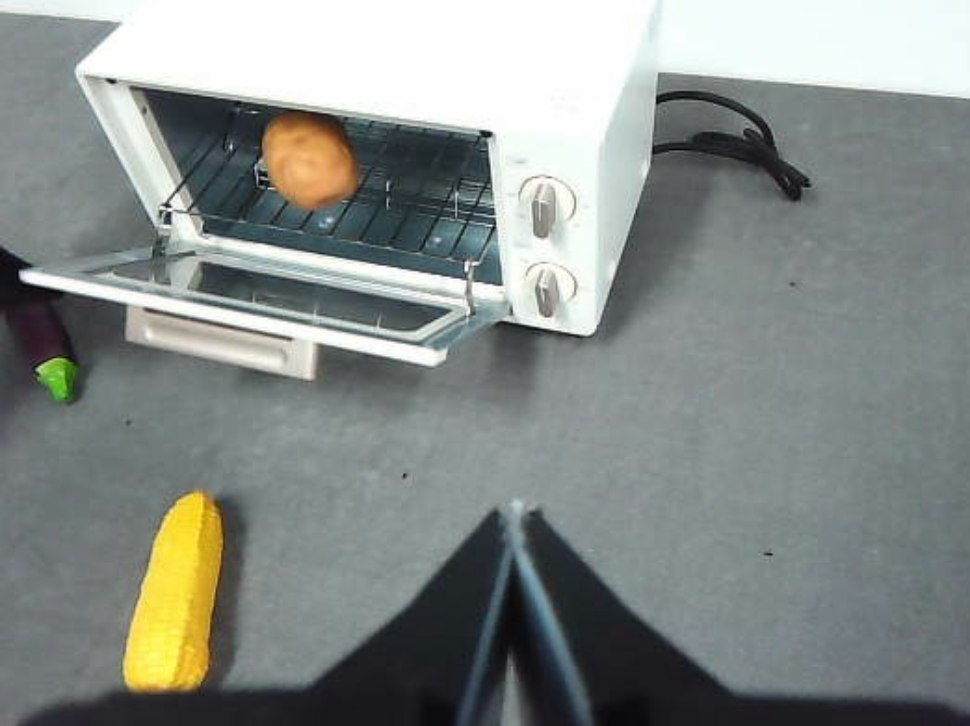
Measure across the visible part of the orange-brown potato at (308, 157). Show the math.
Real size ≈ 5.8 cm
Edge pixels: (268, 173), (348, 143)
Apparent size = sqrt((348 - 268)^2 + (173 - 143)^2) = 85 px
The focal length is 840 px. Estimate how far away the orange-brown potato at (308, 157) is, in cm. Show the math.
Depth = focal length * real size / apparent size = 840 * 5.8 / 85 = 57.3 cm
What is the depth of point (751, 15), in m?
0.819
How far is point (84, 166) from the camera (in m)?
0.816
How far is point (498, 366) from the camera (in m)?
0.643
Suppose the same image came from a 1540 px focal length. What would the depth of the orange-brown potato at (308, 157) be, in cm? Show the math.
Depth = focal length * real size / apparent size = 1540 * 5.8 / 85 = 105.1 cm
